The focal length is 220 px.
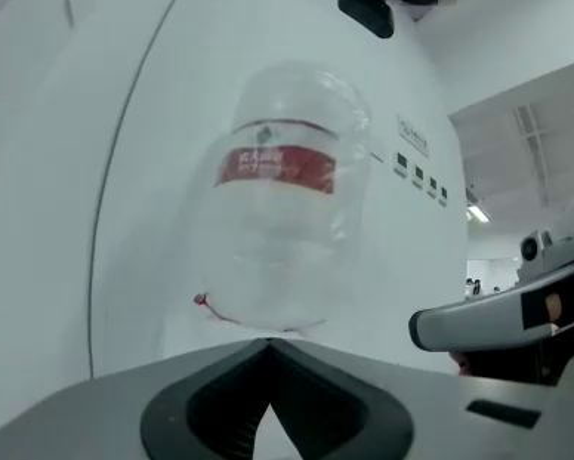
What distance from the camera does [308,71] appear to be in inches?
13.12

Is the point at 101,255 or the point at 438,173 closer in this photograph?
the point at 101,255

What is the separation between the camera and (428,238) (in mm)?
879

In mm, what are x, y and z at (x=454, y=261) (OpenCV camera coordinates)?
(871, 156, 1019)

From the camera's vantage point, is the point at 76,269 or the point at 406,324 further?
the point at 406,324

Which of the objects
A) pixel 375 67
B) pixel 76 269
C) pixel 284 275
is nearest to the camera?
pixel 284 275

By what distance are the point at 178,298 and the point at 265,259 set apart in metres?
0.184

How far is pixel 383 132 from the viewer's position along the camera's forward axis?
803mm

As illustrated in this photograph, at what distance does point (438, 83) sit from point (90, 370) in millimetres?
2242

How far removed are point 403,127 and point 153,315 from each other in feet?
3.645

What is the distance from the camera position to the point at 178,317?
30.3 cm

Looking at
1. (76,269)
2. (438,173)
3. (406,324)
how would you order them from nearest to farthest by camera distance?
(76,269)
(406,324)
(438,173)

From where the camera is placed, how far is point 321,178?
291 millimetres

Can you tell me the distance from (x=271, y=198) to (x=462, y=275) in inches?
51.15

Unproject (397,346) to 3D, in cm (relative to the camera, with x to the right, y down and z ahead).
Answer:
(40.0, 41.5, 71.1)

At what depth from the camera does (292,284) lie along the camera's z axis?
0.266 m

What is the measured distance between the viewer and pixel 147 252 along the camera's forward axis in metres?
0.367

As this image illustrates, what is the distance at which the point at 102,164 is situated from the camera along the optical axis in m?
0.337

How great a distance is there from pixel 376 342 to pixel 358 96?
684 millimetres

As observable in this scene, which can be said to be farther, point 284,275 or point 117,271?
point 117,271

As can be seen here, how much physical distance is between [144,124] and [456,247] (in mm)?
1392

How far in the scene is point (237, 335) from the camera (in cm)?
27.6

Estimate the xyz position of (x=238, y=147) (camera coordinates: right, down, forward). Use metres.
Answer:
(-0.069, -0.121, 0.309)
